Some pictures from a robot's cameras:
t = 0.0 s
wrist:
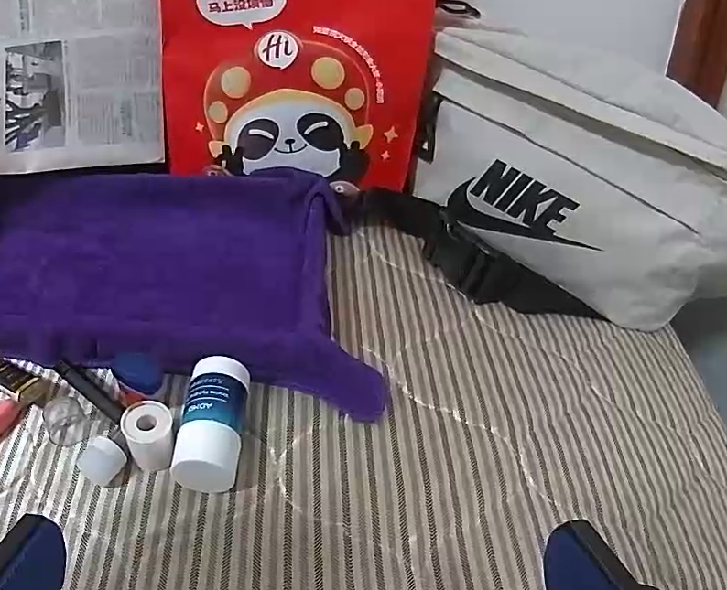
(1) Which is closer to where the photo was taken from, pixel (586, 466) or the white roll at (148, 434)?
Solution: The white roll at (148, 434)
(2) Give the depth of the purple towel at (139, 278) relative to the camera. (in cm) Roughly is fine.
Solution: 42 centimeters
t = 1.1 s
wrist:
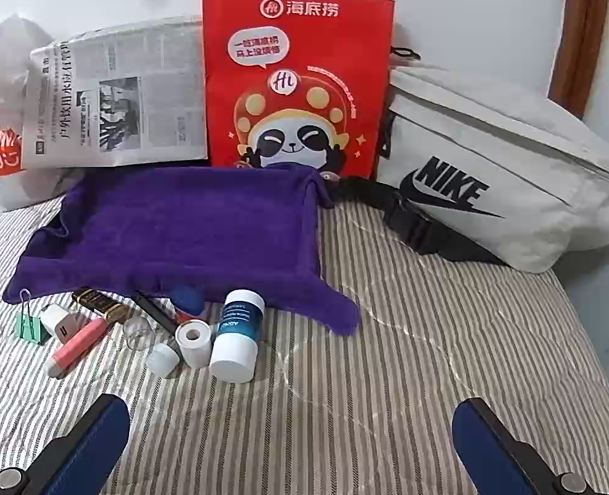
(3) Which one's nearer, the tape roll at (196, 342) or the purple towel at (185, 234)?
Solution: The tape roll
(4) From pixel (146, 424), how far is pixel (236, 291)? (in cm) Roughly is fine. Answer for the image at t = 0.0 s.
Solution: 15 centimeters
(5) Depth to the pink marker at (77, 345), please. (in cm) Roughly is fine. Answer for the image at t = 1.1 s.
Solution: 29 centimeters
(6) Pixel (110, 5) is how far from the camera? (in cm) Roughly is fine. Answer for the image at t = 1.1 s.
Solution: 44 centimeters
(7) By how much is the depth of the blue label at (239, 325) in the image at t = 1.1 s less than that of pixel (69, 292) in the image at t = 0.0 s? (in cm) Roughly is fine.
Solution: 10 centimeters
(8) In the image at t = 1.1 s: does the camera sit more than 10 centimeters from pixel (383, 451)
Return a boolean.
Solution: True
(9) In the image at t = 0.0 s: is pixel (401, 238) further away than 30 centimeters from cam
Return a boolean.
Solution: True
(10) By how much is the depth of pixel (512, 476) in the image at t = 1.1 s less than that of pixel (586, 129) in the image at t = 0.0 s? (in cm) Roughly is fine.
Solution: 34 centimeters
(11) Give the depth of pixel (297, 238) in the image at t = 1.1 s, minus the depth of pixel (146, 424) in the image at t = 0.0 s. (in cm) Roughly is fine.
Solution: 14 centimeters
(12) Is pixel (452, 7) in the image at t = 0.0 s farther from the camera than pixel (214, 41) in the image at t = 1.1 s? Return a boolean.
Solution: True
